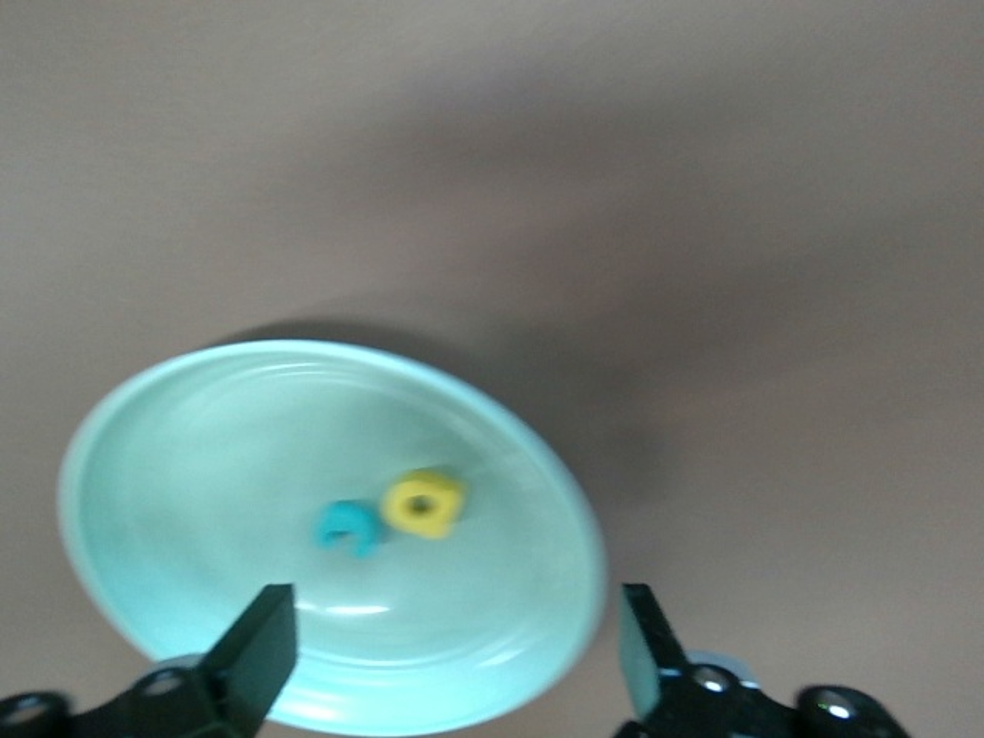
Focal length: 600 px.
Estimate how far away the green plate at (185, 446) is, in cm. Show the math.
True size ≈ 19.5 cm
Edges: (90, 413), (578, 655)
Apparent size = √((578 − 90)² + (655 − 413)²) = 545 px
Depth = focal length × true size / apparent size = 600 × 19.5 / 545 = 21.5 cm
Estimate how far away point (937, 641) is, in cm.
25.7
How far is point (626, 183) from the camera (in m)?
0.177
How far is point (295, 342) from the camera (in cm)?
17.9
